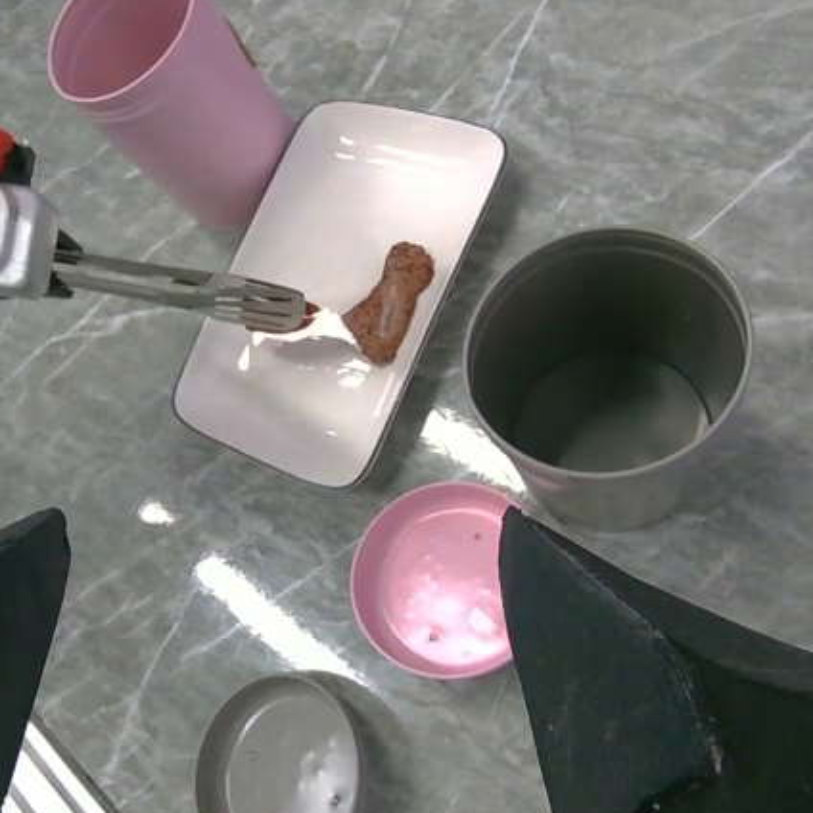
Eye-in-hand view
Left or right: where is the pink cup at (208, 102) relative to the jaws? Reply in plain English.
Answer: Measured against the claw, the pink cup at (208, 102) lies left.
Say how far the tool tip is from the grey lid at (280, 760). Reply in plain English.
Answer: The Euclidean distance from the gripper fingertips to the grey lid at (280, 760) is 35cm.
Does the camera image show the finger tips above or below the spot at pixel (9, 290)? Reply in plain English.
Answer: In the camera image, the finger tips are below the spot at pixel (9, 290).
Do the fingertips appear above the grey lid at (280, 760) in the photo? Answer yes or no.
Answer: Yes.
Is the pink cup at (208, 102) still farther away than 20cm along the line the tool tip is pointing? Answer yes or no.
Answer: Yes.
